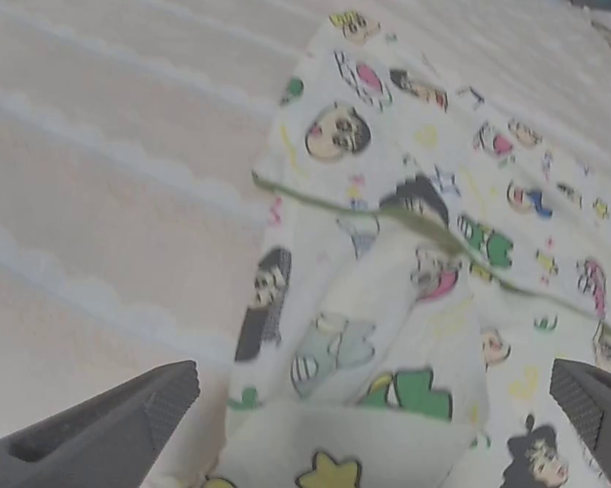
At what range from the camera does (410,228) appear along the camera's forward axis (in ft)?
0.701

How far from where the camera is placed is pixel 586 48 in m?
0.604

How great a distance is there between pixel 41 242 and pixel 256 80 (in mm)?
173

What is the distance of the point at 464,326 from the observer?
7.25 inches

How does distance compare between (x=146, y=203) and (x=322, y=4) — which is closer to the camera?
(x=146, y=203)

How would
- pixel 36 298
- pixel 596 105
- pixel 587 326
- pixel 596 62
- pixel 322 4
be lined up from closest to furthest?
pixel 36 298 → pixel 587 326 → pixel 322 4 → pixel 596 105 → pixel 596 62

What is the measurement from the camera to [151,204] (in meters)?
0.193

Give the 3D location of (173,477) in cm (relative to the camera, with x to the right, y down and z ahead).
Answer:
(-5.2, 9.0, 13.5)

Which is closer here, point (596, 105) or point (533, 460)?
point (533, 460)

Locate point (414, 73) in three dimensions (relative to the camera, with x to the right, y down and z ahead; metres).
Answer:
(0.094, -0.151, 0.303)

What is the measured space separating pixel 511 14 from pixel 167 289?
70.5cm

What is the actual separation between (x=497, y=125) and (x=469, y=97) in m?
0.038

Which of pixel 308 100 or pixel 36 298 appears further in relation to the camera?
pixel 308 100

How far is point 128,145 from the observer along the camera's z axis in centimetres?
20.5

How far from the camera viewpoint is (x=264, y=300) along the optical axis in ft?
0.583

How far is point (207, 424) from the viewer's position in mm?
150

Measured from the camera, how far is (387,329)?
0.175 m

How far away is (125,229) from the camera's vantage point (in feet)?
0.600

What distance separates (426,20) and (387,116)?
23.0 centimetres

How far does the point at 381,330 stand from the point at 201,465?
0.314ft

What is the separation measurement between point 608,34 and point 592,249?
0.938m

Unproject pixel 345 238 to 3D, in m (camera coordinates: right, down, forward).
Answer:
(0.021, -0.003, 0.205)

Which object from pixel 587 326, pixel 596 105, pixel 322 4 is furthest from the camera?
pixel 596 105
